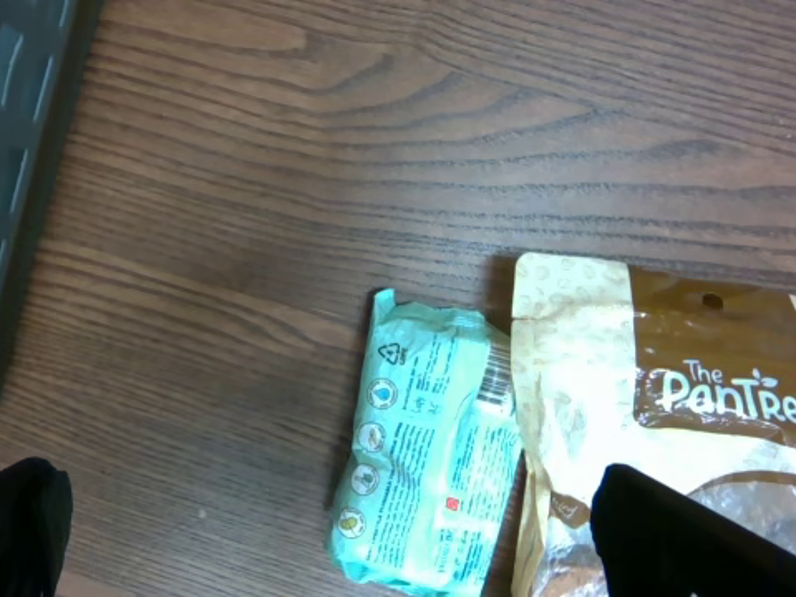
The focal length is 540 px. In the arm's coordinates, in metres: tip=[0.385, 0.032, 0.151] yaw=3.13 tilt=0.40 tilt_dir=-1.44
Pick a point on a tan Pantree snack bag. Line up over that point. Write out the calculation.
Tan Pantree snack bag: pixel (684, 373)
Spot straight below the gripper: (341, 353)
Error right in the image ≈ 0.125 m
Error up in the image ≈ 0.003 m
Image right, in the arm's axes = (cos(yaw), sin(yaw)) = (cos(3.13), sin(3.13)) = (-1.000, 0.012)
Image up, in the arm's axes = (-sin(yaw), cos(yaw)) = (-0.012, -1.000)
Move = error right × image right + error up × image up = 0.125 × (-1.000, 0.012) + 0.003 × (-0.012, -1.000) = (-0.125, -0.002) m
Goal = tip + move = (0.385, 0.032) + (-0.125, -0.002) = (0.260, 0.030) m
Length of the move = √((-0.125)² + (-0.002)²) = 0.125 m
Lined up before the move (within 0.02 m)? 0.125 ≥ 0.02, so no
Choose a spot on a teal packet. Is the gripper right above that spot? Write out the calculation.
Teal packet: pixel (427, 483)
Spot straight below the gripper: (341, 353)
Error right in the image ≈ 0.038 m
Error up in the image ≈ -0.051 m
Image right, in the arm's axes = (cos(yaw), sin(yaw)) = (cos(3.13), sin(3.13)) = (-1.000, 0.012)
Image up, in the arm's axes = (-sin(yaw), cos(yaw)) = (-0.012, -1.000)
Move = error right × image right + error up × image up = 0.038 × (-1.000, 0.012) + (-0.051) × (-0.012, -1.000) = (-0.037, 0.051) m
Goal = tip + move = (0.385, 0.032) + (-0.037, 0.051) = (0.348, 0.083) m
Length of the move = √((-0.037)² + 0.051²) = 0.063 m
Lined up (within 0.02 m)? 0.063 ≥ 0.02, so no
